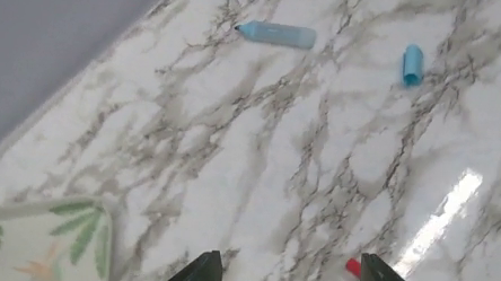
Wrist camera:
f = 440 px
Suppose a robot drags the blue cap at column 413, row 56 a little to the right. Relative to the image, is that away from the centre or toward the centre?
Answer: away from the centre
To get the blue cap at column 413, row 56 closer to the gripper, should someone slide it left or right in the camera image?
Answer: left
